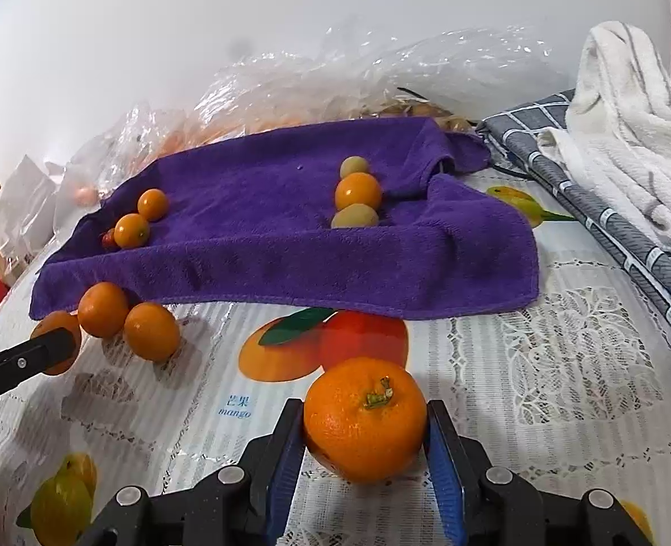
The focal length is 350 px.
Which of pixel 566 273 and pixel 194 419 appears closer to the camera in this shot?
pixel 194 419

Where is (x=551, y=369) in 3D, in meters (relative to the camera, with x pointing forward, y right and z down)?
(0.127, 0.094, 0.040)

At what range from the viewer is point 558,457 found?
97mm

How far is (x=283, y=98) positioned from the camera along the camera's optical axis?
0.39 m

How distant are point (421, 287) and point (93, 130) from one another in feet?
2.27

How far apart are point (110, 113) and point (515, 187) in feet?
2.12

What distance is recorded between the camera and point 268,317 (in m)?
0.18

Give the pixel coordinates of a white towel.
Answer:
(658, 161)

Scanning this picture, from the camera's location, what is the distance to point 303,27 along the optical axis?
37.6cm

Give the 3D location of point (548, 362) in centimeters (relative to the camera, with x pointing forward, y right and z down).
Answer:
(13.0, 9.4, 3.7)

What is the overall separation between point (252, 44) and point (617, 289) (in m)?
0.49

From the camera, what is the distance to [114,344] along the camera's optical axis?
0.642 ft

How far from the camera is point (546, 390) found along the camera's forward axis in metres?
0.12

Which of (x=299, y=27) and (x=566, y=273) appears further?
(x=299, y=27)

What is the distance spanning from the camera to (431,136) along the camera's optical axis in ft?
0.86

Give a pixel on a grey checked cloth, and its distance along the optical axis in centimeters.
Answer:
(641, 240), 14.1 centimeters

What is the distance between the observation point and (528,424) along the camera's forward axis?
11.1 cm

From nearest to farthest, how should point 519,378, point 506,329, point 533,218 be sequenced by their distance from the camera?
1. point 519,378
2. point 506,329
3. point 533,218

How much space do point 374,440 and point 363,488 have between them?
1.43 inches
